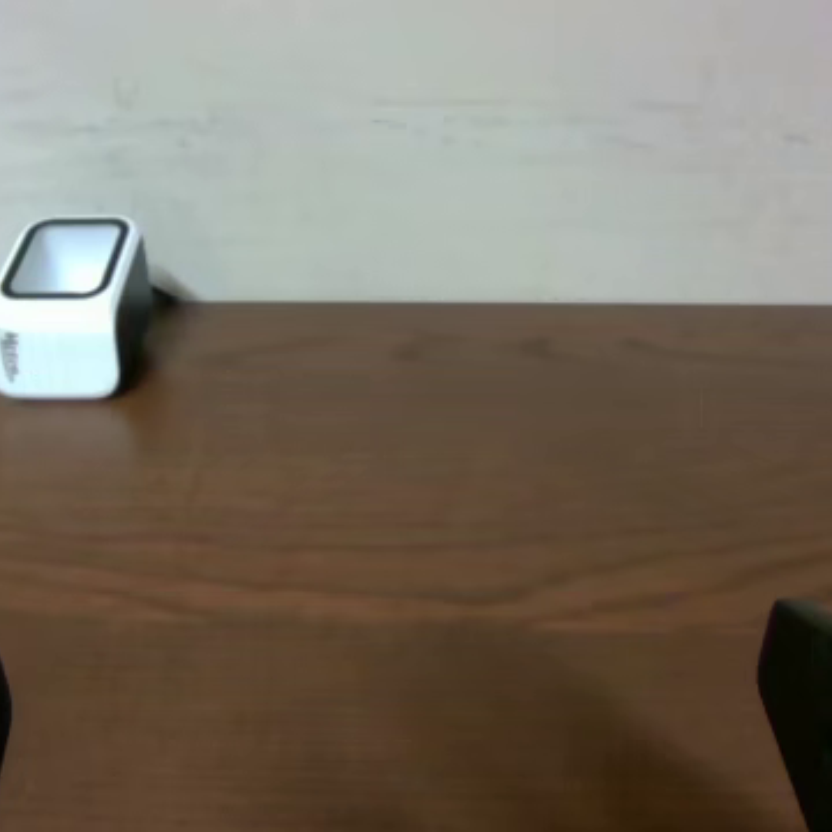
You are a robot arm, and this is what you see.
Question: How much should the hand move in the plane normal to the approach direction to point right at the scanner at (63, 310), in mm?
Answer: It's 185mm to the left and 61mm down.

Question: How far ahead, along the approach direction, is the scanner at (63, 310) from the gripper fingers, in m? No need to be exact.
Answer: 0.37m from the fingertips.

